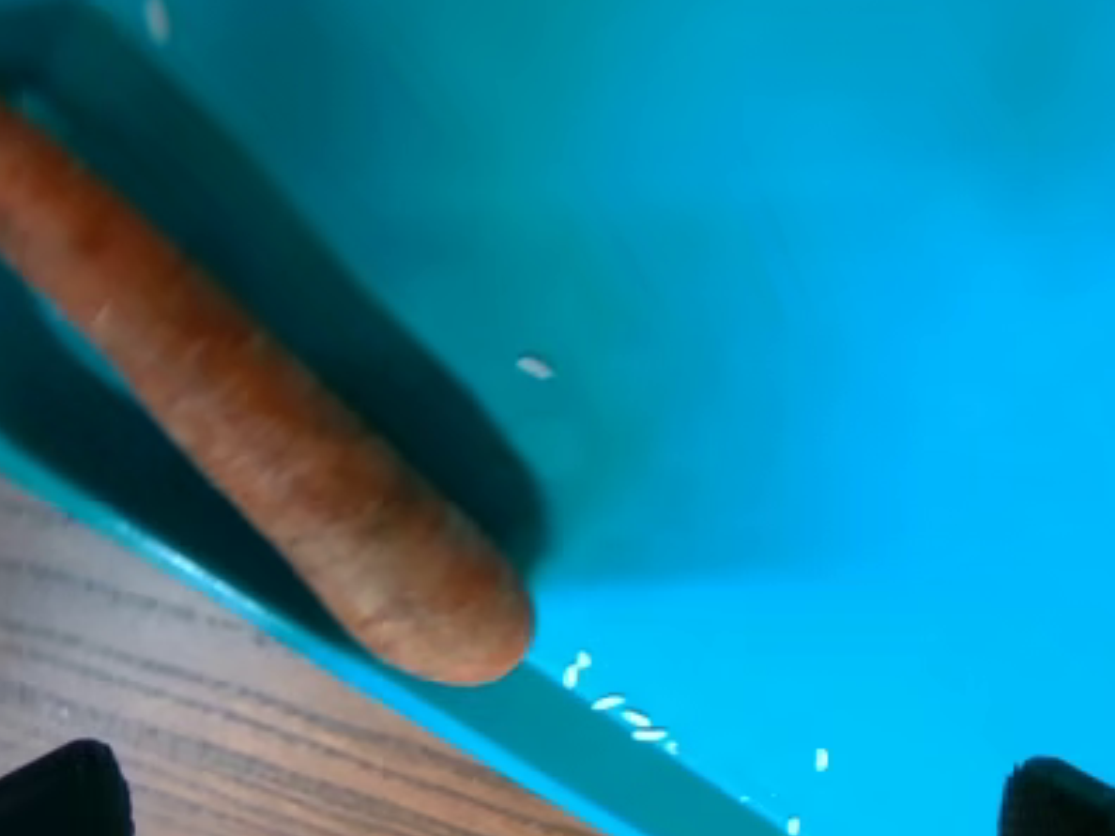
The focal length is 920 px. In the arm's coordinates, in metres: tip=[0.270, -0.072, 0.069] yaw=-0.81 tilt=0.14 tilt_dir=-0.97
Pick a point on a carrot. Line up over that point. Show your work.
Carrot: at (409, 578)
Spot straight below the gripper: (501, 460)
Error right in the image ≈ -0.016 m
Error up in the image ≈ -0.007 m
Image right, in the arm's axes = (cos(yaw), sin(yaw)) = (cos(-0.81), sin(-0.81)) = (0.689, -0.724)
Image up, in the arm's axes = (-sin(yaw), cos(yaw)) = (0.724, 0.689)
Move = error right × image right + error up × image up = -0.016 × (0.689, -0.724) + (-0.007) × (0.724, 0.689) = (-0.016, 0.007) m
Goal = tip + move = (0.270, -0.072) + (-0.016, 0.007) = (0.254, -0.065) m
Length of the move = √((-0.016)² + 0.007²) = 0.017 m
Lined up already (within 0.02 m)? 0.017 < 0.02, so yes
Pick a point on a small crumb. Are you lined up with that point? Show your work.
Small crumb: at (153, 1)
Spot straight below the gripper: (501, 460)
Error right in the image ≈ -0.046 m
Error up in the image ≈ 0.072 m
Image right, in the arm's axes = (cos(yaw), sin(yaw)) = (cos(-0.81), sin(-0.81)) = (0.689, -0.724)
Image up, in the arm's axes = (-sin(yaw), cos(yaw)) = (0.724, 0.689)
Move = error right × image right + error up × image up = -0.046 × (0.689, -0.724) + 0.072 × (0.724, 0.689) = (0.020, 0.083) m
Goal = tip + move = (0.270, -0.072) + (0.020, 0.083) = (0.290, 0.011) m
Length of the move = √(0.020² + 0.083²) = 0.085 m
Lined up (within 0.02 m)? 0.085 ≥ 0.02, so no
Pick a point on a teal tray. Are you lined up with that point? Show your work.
Teal tray: at (885, 285)
Spot straight below the gripper: (501, 460)
Error right in the image ≈ 0.066 m
Error up in the image ≈ 0.030 m
Image right, in the arm's axes = (cos(yaw), sin(yaw)) = (cos(-0.81), sin(-0.81)) = (0.689, -0.724)
Image up, in the arm's axes = (-sin(yaw), cos(yaw)) = (0.724, 0.689)
Move = error right × image right + error up × image up = 0.066 × (0.689, -0.724) + 0.030 × (0.724, 0.689) = (0.067, -0.027) m
Goal = tip + move = (0.270, -0.072) + (0.067, -0.027) = (0.337, -0.099) m
Length of the move = √(0.067² + (-0.027)²) = 0.072 m
Lined up (within 0.02 m)? 0.072 ≥ 0.02, so no
